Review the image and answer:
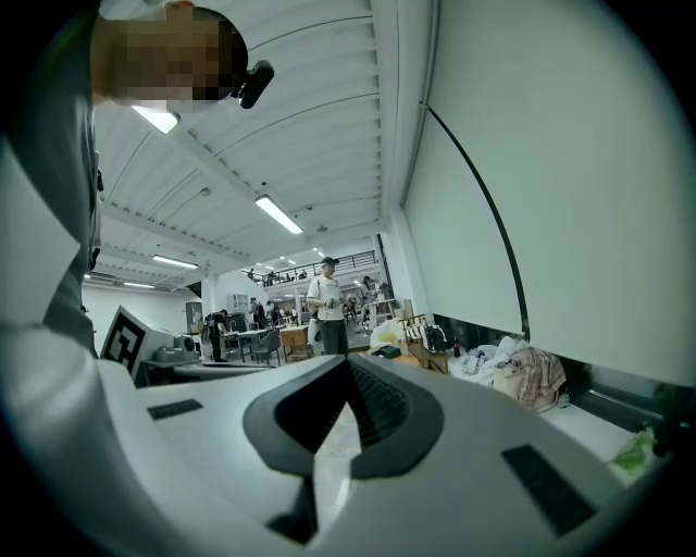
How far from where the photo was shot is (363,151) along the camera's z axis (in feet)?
5.955

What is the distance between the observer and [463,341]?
147.2cm

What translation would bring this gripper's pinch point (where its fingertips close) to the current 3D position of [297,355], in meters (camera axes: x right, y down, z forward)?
(-1.220, 1.875, 3.524)

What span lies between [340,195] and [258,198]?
136.4 cm

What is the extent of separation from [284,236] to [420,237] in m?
2.945

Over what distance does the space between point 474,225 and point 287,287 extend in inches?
189.20

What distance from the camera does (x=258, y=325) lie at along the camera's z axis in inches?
172.12

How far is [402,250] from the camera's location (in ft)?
8.411

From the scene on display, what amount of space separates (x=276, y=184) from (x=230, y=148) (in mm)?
831

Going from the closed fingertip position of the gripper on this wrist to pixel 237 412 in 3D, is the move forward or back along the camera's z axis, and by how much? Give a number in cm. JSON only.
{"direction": "back", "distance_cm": 5.6}

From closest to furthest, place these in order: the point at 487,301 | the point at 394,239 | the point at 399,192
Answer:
the point at 487,301 → the point at 399,192 → the point at 394,239

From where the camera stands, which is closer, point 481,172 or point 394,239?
point 481,172

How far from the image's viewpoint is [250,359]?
3694 millimetres

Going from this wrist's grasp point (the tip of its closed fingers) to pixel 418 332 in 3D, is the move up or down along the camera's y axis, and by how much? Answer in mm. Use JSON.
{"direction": "down", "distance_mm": 521}

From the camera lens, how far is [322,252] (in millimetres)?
4873

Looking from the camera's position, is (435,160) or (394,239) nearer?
(435,160)

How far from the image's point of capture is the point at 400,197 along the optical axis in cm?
245.4

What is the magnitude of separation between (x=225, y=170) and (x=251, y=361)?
13.647 feet

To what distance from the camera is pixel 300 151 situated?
5.394 ft

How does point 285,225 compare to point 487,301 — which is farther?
point 285,225

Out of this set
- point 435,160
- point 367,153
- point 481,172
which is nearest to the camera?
point 481,172

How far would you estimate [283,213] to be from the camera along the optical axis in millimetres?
2265

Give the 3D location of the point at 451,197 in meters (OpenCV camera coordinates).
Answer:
(0.866, -0.651, 1.168)

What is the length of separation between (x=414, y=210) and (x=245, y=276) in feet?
16.985

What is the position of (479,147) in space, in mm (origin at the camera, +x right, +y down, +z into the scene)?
(782, -767, 675)

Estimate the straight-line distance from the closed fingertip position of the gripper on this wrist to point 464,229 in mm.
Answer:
1436

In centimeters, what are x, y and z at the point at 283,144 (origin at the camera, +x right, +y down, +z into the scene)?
(-72.6, -146.3, 147.4)
